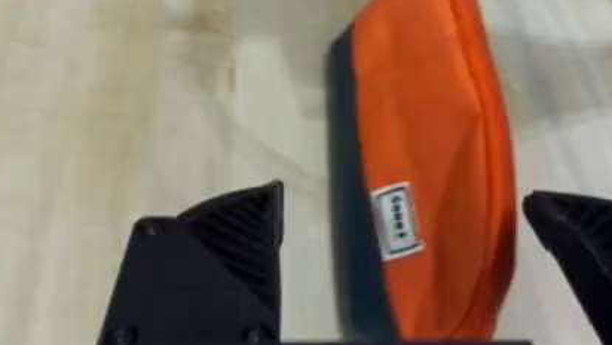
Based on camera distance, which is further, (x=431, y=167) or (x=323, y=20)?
(x=323, y=20)

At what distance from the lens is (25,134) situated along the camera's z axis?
10.96 inches

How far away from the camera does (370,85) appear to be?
12.06 inches

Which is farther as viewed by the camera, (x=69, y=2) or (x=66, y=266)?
(x=69, y=2)

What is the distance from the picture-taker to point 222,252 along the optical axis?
0.15 m

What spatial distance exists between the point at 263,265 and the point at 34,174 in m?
0.18

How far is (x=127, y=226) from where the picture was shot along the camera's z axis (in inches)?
10.72

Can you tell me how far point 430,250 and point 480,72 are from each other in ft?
0.28

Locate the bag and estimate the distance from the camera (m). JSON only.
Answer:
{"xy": [430, 161], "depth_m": 0.257}

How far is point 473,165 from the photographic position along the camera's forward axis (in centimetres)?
23.6

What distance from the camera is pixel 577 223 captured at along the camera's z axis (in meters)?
0.18

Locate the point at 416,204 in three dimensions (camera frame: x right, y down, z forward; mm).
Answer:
(52, 15, 258)

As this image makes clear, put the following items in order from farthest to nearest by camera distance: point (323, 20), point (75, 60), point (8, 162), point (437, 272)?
1. point (323, 20)
2. point (75, 60)
3. point (8, 162)
4. point (437, 272)

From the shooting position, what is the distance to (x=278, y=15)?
0.36 meters

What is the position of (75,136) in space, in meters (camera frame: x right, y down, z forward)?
(-0.123, -0.019, 0.285)

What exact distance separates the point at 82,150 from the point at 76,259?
0.06 meters

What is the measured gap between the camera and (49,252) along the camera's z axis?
10.13 inches

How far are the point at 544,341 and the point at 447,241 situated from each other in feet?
0.37
